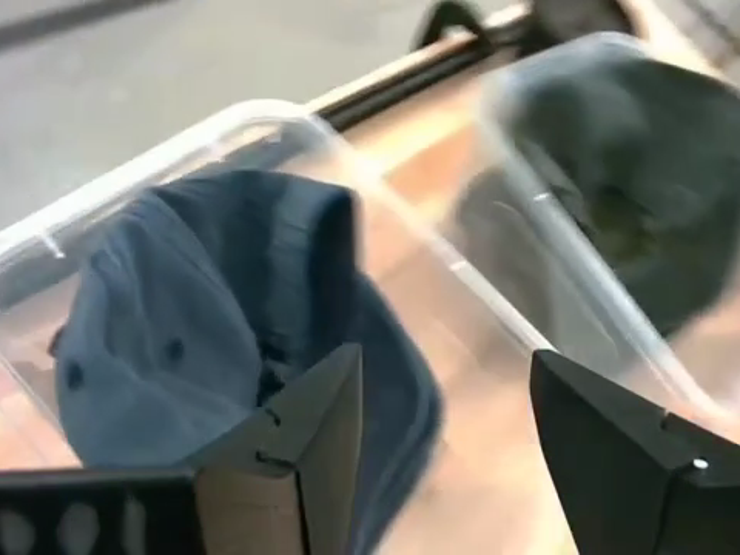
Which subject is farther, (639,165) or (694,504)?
(639,165)

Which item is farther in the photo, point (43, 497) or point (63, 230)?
point (63, 230)

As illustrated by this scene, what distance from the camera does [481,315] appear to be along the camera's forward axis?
420mm

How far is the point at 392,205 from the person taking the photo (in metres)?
0.440

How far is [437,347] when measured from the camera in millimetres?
400

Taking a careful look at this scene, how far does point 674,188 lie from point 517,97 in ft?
0.450

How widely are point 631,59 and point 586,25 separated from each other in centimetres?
12.9

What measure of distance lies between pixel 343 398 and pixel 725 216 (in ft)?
1.212

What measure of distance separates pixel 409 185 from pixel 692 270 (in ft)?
0.790

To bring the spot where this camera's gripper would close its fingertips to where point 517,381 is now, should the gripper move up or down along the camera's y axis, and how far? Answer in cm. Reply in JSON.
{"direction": "down", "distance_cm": 6.6}

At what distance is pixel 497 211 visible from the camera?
15.34 inches

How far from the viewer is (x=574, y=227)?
0.291m

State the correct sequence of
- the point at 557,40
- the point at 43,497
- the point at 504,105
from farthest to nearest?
the point at 557,40, the point at 504,105, the point at 43,497

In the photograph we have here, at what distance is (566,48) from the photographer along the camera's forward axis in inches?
13.51

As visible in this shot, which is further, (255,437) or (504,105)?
(504,105)

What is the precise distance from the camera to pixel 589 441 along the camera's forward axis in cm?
7.7

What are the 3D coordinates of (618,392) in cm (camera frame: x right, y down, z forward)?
(4.1, 1.9, 7.9)

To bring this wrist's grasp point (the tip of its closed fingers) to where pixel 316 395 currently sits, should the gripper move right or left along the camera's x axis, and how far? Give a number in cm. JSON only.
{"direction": "left", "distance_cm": 2.7}

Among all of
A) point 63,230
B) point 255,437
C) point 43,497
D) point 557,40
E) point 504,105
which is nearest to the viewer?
point 43,497

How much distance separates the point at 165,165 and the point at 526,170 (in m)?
0.201

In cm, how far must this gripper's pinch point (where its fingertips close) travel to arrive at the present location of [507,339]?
32.5

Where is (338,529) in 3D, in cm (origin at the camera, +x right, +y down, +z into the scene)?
(-0.5, 4.2, 8.3)

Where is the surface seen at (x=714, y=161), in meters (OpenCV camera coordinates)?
(0.242, -0.082, 0.331)

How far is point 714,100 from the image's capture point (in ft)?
1.058

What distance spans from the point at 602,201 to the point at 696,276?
0.094 meters

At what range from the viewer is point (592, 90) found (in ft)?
1.105

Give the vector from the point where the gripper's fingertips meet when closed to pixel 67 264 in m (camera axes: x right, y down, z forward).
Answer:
(-0.164, -0.026, 0.143)
